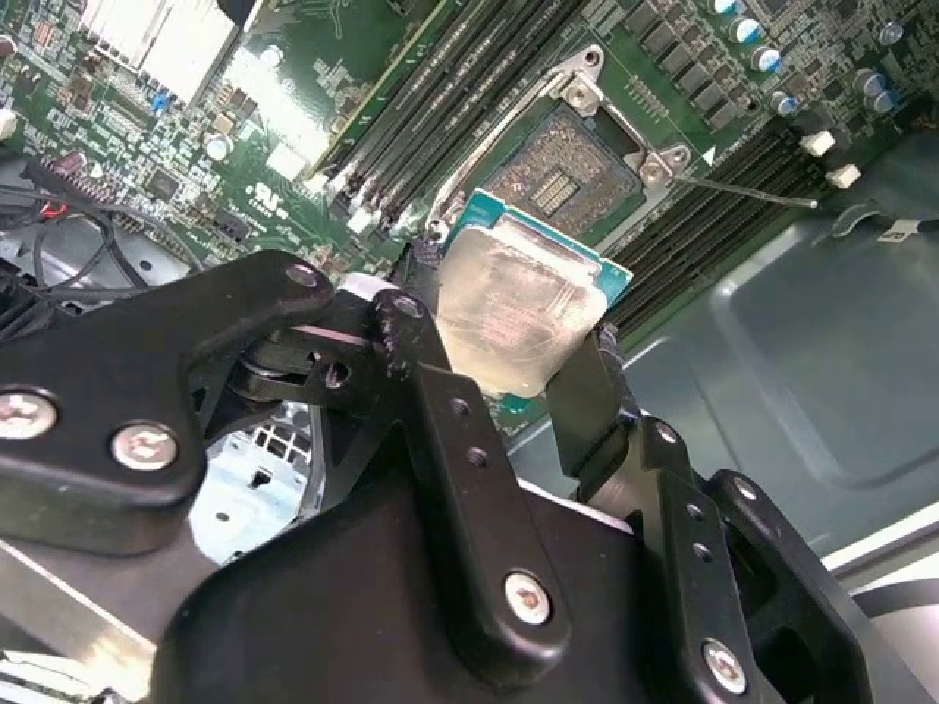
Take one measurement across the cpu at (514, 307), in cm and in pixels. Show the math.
Actual span: about 4.1 cm
Endpoints: (439, 265), (578, 344)
Span in the image = sqrt((578 - 439)^2 + (344 - 265)^2) = 160 px
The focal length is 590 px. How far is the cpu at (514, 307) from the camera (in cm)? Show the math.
Distance = focal length * actual span / span in the image = 590 * 4.1 / 160 = 15.1 cm
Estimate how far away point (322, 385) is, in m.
0.11
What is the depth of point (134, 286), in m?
0.27
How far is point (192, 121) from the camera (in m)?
0.24
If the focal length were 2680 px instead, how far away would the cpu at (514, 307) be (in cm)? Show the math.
Distance = focal length * actual span / span in the image = 2680 * 4.1 / 160 = 68.7 cm
